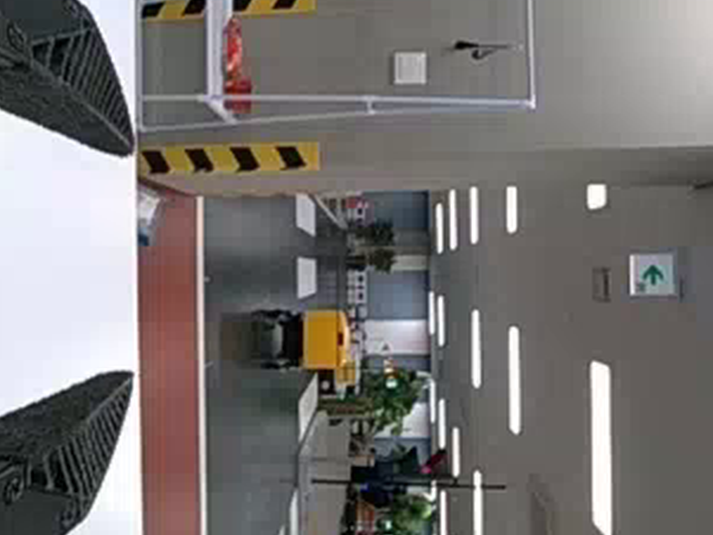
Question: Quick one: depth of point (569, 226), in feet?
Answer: 15.1 ft.

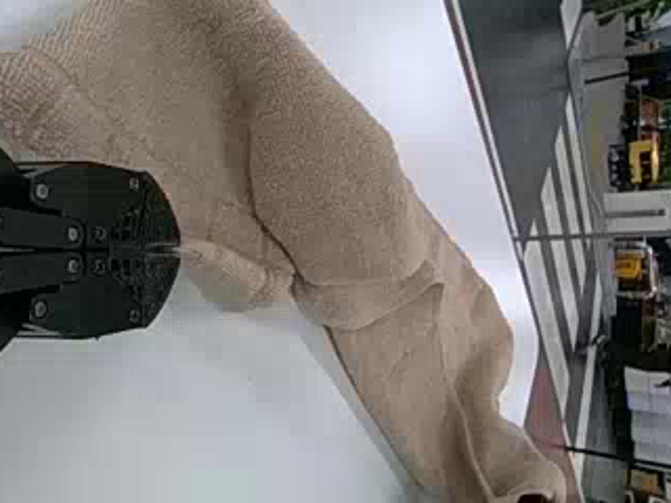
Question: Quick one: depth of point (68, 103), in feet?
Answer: 0.7 ft.

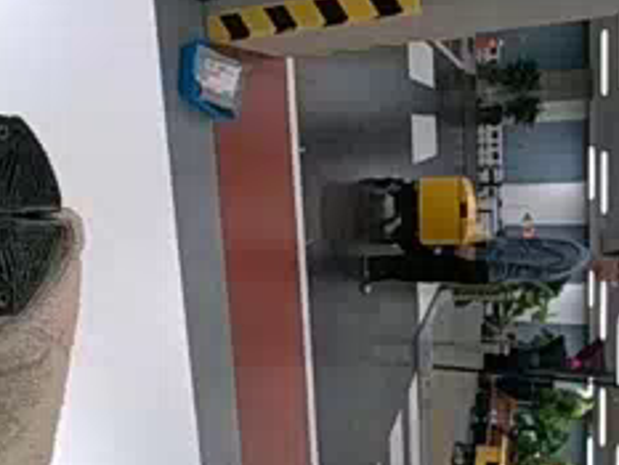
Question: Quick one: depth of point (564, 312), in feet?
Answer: 42.9 ft.

